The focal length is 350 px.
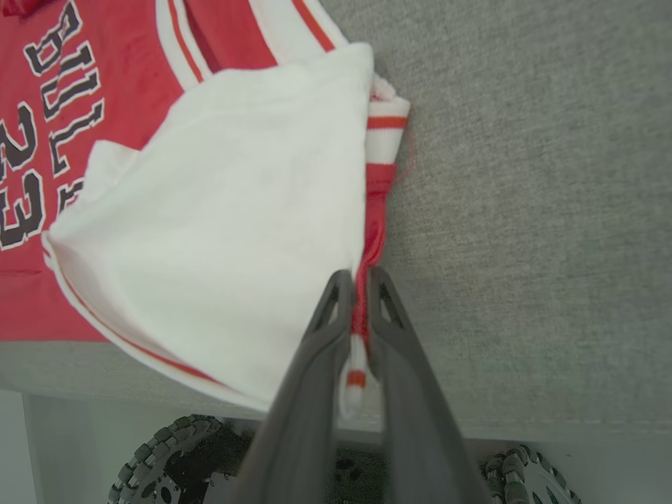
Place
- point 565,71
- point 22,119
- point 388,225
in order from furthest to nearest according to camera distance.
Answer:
1. point 22,119
2. point 388,225
3. point 565,71

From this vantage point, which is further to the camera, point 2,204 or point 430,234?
point 2,204

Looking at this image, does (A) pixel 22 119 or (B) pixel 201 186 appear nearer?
(B) pixel 201 186

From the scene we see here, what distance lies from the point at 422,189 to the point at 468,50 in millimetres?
41

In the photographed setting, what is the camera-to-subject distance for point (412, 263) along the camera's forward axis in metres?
0.111

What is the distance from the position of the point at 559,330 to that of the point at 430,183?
0.056 m

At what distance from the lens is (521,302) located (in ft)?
0.323

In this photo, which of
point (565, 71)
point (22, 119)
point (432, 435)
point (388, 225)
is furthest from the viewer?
point (22, 119)

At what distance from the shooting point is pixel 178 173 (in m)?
0.134

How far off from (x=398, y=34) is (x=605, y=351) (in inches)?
4.30

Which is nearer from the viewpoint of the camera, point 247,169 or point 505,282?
point 505,282

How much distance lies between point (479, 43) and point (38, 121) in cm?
24.7

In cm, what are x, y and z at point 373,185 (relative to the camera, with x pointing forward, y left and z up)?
(10.9, -1.2, 2.1)

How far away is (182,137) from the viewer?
132mm

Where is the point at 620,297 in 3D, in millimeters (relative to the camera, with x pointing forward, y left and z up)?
(87, -75, -12)

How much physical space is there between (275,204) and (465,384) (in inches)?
3.44

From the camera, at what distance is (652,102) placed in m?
0.078

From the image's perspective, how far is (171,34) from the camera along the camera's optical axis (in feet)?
0.483

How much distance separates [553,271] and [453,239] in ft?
0.092

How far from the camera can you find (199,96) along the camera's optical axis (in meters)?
0.134

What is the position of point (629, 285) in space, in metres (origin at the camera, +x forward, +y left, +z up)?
(0.086, -0.076, -0.009)

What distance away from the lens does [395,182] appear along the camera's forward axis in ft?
0.359

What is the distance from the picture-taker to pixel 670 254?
8.1cm
